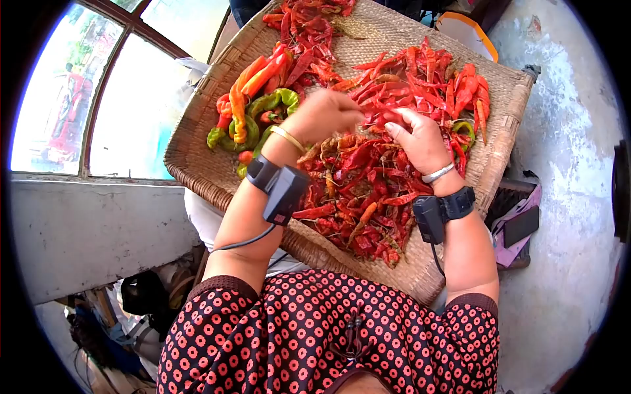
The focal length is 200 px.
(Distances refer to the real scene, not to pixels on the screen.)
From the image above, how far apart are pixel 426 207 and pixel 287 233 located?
0.699 ft

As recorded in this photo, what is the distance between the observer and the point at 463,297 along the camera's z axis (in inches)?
8.45

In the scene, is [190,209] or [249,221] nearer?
[249,221]

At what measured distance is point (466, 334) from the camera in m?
0.158

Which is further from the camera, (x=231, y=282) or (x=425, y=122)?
(x=425, y=122)

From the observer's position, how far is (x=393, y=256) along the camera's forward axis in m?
0.349

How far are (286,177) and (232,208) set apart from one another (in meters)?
0.096

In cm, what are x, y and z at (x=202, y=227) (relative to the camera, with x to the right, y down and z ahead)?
(-24.0, 7.5, 36.0)

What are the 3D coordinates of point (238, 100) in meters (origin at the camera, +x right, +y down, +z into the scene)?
(-0.147, -0.163, 0.317)

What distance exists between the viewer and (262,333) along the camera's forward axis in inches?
6.49

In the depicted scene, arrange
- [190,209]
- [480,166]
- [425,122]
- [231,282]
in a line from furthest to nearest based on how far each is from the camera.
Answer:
[190,209], [480,166], [425,122], [231,282]

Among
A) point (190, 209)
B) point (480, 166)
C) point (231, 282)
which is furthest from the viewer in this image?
point (190, 209)

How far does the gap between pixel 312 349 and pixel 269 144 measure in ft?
0.771

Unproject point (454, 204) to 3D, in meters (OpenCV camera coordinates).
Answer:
(0.177, 0.017, 0.224)

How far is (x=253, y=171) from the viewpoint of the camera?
0.242 meters

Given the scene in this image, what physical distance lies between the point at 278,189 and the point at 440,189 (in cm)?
20.4

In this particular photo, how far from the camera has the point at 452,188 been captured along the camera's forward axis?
8.75 inches

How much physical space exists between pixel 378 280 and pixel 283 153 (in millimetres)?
294

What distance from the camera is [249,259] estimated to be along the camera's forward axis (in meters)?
0.257

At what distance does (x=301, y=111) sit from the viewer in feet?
0.780

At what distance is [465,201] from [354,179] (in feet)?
0.669

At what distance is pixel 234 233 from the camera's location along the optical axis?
24.2 cm

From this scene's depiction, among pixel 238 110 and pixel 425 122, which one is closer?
pixel 425 122
